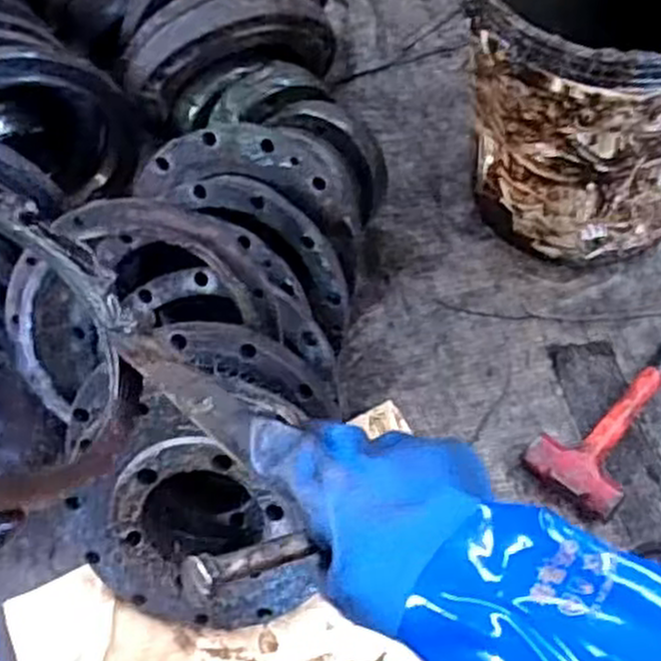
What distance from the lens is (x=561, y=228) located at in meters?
0.831

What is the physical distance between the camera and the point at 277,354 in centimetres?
69.6

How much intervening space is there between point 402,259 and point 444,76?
11.61 inches

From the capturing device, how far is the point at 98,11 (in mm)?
949

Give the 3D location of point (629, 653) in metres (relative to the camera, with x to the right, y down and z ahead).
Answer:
(0.111, 0.120, 0.284)

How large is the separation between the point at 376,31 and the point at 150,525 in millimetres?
700

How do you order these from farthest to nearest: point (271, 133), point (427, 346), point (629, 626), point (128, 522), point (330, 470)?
point (427, 346) → point (271, 133) → point (128, 522) → point (330, 470) → point (629, 626)

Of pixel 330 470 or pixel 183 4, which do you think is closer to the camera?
pixel 330 470

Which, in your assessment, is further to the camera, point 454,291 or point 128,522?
point 454,291

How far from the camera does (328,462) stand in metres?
0.342

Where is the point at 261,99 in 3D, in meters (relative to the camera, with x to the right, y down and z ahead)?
(-0.071, -0.241, 0.855)

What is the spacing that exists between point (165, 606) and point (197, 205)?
14.44 inches

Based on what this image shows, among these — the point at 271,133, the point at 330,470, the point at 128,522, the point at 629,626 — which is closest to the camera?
the point at 629,626

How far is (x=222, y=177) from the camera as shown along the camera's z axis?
77.2 centimetres

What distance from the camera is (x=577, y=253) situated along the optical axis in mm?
863

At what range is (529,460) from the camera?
0.768m

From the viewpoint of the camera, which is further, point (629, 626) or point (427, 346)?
point (427, 346)

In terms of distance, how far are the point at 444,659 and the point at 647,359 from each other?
1.924ft

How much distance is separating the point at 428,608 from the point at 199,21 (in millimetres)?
661

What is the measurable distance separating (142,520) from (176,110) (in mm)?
441

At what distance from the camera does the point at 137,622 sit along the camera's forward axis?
0.736 metres

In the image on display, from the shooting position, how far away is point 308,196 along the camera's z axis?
765 mm

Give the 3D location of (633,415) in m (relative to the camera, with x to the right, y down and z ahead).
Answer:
(0.307, 0.086, 0.780)
